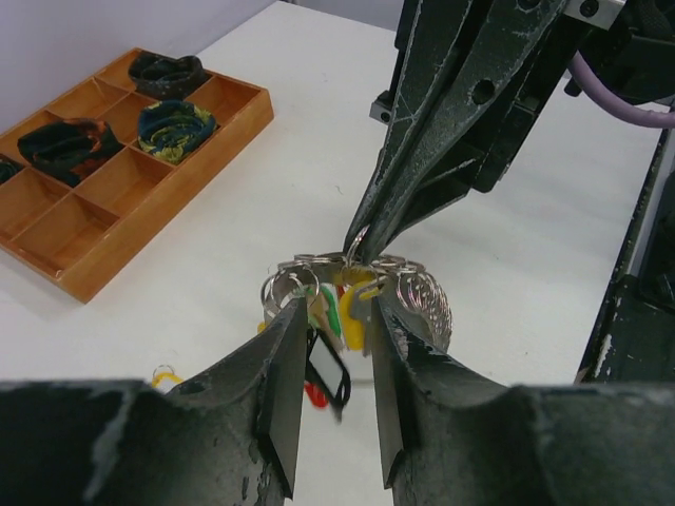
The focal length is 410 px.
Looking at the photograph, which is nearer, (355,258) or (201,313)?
(355,258)

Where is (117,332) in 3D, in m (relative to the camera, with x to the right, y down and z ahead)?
(-0.225, 0.080, 0.405)

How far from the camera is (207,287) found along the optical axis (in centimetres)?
43.0

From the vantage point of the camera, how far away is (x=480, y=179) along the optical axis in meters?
0.205

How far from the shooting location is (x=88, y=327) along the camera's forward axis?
1.344 feet

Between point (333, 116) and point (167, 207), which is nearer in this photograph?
point (167, 207)

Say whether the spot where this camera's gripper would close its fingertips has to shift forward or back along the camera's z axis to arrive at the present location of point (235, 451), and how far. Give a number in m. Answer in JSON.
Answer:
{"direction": "back", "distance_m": 0.096}

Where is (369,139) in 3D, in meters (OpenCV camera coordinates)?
(0.034, -0.151, 0.551)

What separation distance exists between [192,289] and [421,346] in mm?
377

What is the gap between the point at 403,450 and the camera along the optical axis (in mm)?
72

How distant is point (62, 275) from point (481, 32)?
1.352 feet

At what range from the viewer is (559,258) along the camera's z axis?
1.415ft

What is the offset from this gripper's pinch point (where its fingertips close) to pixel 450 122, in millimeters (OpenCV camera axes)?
(43, -69, 8)

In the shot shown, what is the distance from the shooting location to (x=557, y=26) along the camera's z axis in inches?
6.27

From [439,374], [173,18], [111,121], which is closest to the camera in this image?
[439,374]

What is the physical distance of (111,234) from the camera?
0.418 metres

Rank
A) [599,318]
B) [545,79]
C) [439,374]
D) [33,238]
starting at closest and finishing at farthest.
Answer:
[439,374] < [545,79] < [599,318] < [33,238]

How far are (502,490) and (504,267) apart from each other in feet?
1.377

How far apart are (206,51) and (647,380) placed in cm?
76.2

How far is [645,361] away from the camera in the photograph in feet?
1.189

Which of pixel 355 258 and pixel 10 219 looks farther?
pixel 10 219

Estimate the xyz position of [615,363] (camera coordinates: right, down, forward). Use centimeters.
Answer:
(24.2, 9.9, 36.3)

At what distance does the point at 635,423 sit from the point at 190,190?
513mm

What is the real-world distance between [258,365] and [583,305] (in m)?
0.404

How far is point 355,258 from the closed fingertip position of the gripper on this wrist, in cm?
3.0

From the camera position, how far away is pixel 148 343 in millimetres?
397

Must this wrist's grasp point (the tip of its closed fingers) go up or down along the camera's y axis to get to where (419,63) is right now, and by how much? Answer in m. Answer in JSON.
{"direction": "up", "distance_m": 0.091}
